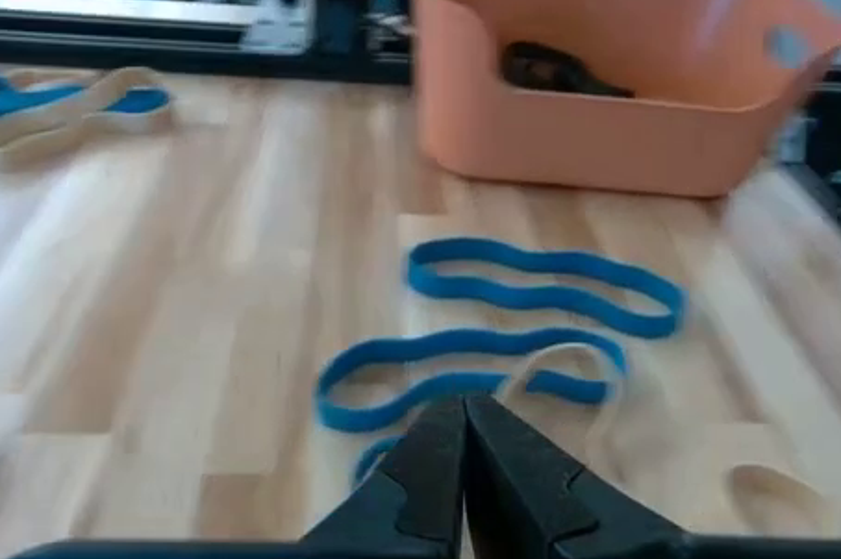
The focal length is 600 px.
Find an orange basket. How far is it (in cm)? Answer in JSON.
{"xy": [680, 41], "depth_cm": 49.6}
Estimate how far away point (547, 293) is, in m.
0.335
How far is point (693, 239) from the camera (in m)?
0.400
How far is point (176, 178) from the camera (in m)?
0.404
